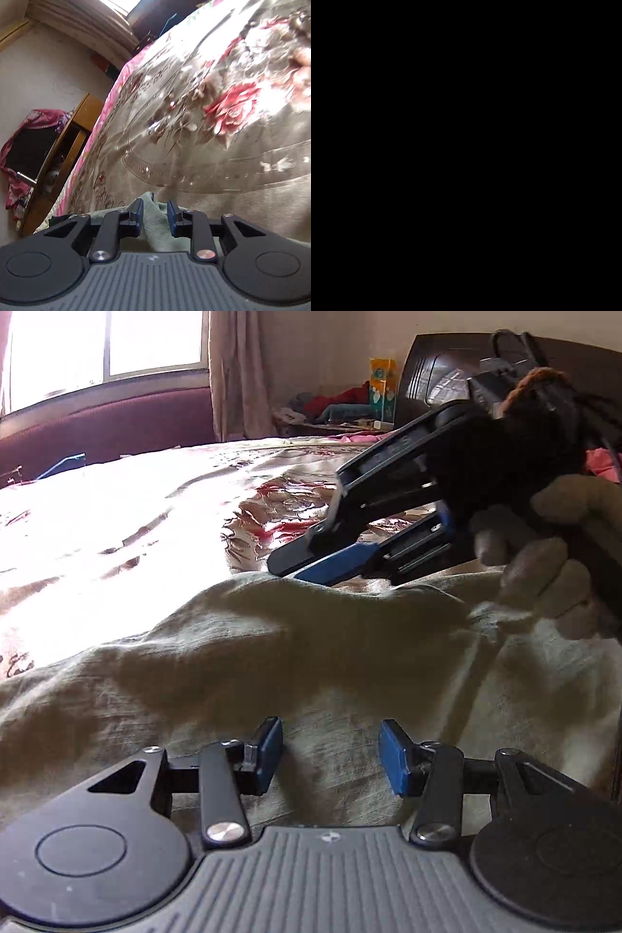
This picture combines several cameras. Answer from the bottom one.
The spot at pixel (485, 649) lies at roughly 8.1 inches from the camera.
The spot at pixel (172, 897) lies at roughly 1.6 inches from the camera.
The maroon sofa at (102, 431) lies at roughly 60.8 inches from the camera.
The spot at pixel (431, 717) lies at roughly 6.8 inches from the camera.
